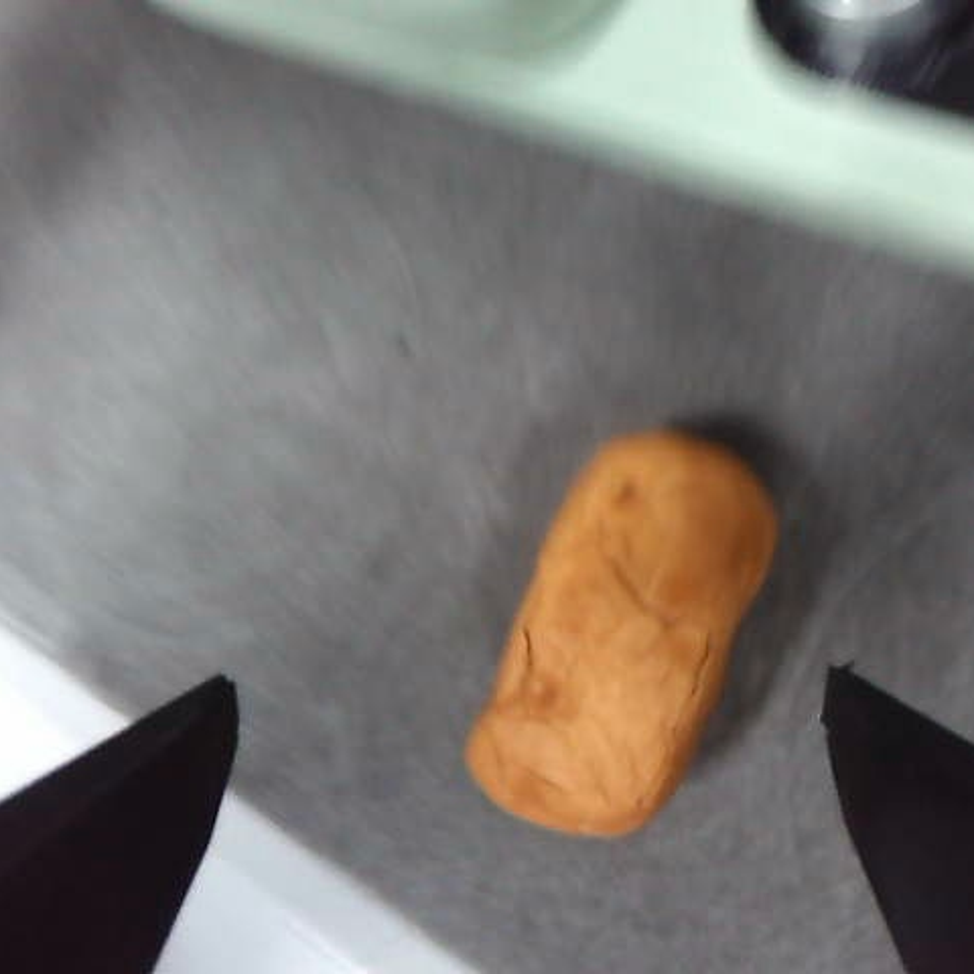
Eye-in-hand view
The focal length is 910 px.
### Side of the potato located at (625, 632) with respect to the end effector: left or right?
Should be right.

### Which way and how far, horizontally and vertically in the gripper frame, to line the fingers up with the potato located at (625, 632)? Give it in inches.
Go 1 in right and 1 in down.

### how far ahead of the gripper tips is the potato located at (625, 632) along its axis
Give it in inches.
Approx. 2 in.

